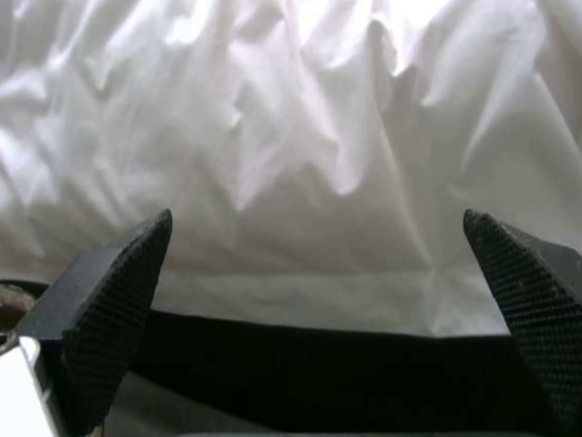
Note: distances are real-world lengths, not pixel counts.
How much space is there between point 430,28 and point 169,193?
0.551 ft

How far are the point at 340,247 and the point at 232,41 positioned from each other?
4.64 inches

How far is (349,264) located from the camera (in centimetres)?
19.4

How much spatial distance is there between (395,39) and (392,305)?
0.112m

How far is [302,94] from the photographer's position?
0.630 ft

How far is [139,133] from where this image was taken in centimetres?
21.3

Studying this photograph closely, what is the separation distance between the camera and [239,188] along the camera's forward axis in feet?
0.627

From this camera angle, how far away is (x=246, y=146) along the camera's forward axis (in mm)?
195

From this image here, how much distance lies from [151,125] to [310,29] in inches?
4.28

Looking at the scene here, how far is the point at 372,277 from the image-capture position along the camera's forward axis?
0.195 m

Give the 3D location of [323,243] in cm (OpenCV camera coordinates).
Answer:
(1.9, 1.1, 19.0)

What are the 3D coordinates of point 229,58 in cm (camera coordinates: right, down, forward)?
(-3.9, -7.5, 20.7)

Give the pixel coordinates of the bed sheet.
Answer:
(302,106)

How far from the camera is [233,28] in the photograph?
0.689 ft

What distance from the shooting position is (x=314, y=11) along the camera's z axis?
0.658 ft
